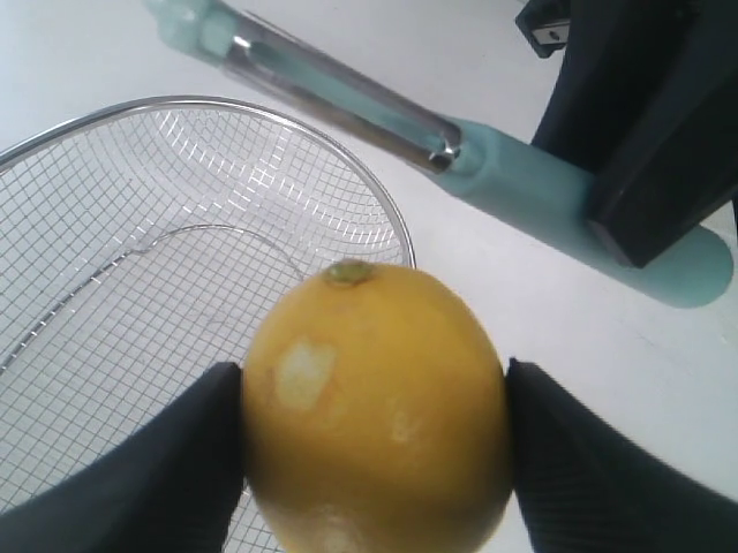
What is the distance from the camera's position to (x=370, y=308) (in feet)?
0.327

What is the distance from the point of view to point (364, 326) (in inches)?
3.83

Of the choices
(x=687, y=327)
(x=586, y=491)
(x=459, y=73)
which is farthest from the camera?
(x=459, y=73)

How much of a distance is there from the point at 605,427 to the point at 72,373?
26.0 cm

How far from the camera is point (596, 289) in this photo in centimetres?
42.2

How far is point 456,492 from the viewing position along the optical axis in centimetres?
9.3

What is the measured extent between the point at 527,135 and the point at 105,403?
0.401 m

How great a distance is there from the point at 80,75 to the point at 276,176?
0.168m

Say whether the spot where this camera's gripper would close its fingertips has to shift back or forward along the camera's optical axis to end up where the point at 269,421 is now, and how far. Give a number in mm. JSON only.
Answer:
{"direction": "back", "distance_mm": 23}

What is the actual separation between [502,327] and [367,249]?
0.116 m

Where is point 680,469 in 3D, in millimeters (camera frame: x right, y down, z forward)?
(192, 134, 350)

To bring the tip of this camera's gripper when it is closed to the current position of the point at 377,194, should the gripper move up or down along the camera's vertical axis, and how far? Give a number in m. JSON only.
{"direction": "up", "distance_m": 0.064}

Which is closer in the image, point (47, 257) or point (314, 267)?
point (47, 257)

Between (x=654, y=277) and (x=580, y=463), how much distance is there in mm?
61

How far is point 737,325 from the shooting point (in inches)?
17.24

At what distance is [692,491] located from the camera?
0.236 ft

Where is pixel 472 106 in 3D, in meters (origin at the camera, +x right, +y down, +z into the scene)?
(0.095, -0.131, 0.515)

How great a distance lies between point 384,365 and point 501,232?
0.352 m

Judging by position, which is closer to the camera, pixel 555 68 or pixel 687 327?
pixel 687 327

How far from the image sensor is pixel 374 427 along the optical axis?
91 mm

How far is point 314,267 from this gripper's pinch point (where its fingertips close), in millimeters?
226

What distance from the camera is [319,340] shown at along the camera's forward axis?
0.317 feet

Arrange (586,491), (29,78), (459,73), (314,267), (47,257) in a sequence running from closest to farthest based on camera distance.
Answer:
(586,491) < (47,257) < (314,267) < (29,78) < (459,73)

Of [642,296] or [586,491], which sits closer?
[586,491]

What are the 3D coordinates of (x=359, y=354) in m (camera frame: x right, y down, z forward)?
(-0.001, 0.017, 0.095)

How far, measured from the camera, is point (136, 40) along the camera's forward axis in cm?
43.2

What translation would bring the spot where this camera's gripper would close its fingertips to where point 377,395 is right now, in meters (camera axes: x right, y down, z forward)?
(0.000, -0.008, -0.028)
